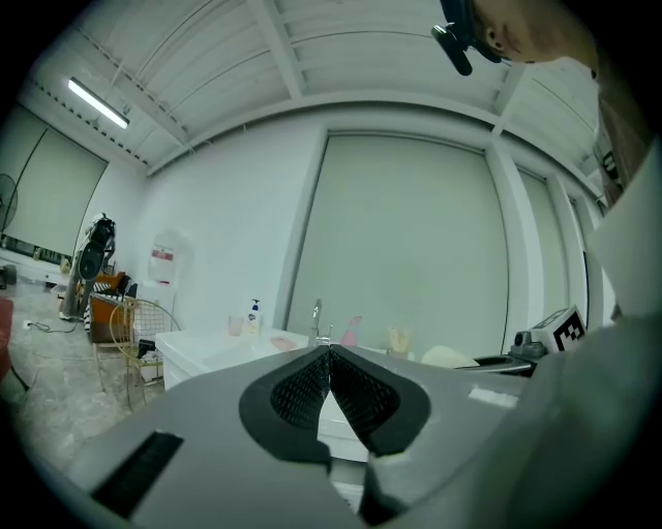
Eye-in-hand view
the point at [419, 267] depth estimate	91.9 cm.
dist the point at [222, 218] to the point at [419, 267]	151.9 cm.
camera distance difference the point at [435, 173] vs the point at [241, 323]	29.9 cm.
est. distance the point at [241, 323] to the point at [356, 203]	107.7 cm.
closer: the point at [260, 134] or the point at [257, 219]	The point at [257, 219].
the point at [257, 219] / the point at [260, 134] distance	115.1 cm.
